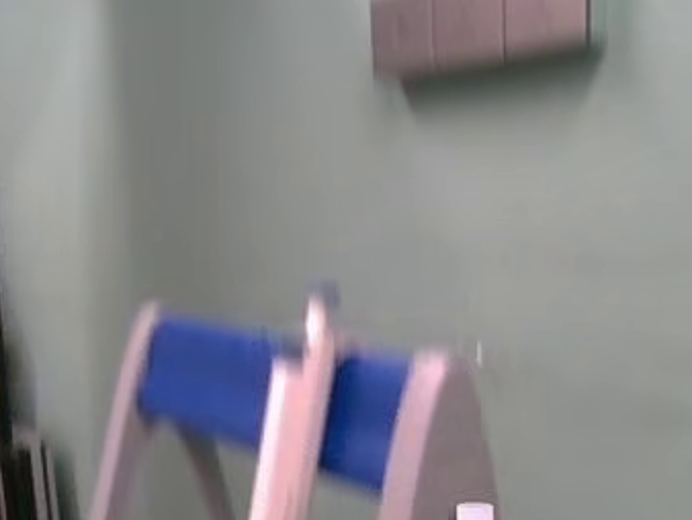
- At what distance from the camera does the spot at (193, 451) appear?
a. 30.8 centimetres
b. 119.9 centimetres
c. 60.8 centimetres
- c
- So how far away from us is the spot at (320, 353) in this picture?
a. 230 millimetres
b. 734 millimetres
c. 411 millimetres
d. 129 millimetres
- c
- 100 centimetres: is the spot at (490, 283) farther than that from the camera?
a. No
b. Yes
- a
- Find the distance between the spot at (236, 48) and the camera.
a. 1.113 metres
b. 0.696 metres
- a
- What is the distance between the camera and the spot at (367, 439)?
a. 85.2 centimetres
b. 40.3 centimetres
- b
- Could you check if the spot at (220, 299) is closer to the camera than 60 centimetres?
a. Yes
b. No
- b
